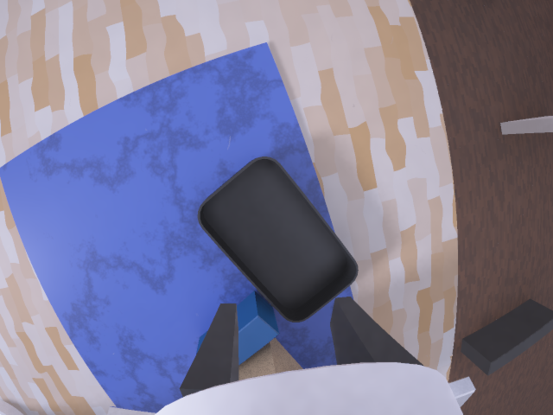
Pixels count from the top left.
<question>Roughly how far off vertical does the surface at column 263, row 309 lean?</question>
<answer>~0°.</answer>
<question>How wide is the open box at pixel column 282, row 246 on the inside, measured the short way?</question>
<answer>~67 millimetres.</answer>
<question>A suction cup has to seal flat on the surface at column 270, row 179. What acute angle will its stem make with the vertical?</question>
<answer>~0°.</answer>
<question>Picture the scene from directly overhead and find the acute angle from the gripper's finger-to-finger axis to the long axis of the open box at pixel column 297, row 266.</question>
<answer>~52°.</answer>
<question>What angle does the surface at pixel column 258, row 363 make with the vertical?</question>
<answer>~0°.</answer>
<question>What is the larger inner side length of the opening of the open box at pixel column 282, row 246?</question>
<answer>~118 millimetres.</answer>
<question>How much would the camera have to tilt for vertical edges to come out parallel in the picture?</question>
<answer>~79°.</answer>
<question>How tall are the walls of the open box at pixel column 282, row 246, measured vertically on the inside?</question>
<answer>~21 millimetres.</answer>
